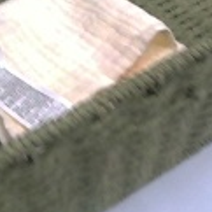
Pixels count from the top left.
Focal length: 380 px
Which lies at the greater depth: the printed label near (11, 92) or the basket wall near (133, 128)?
printed label

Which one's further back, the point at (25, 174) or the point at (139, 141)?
point at (139, 141)

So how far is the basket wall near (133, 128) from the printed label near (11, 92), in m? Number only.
0.115

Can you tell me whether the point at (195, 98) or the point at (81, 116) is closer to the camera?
point at (81, 116)

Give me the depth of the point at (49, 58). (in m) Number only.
0.281

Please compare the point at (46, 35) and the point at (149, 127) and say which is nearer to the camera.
point at (149, 127)

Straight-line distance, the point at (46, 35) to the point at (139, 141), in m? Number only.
0.142

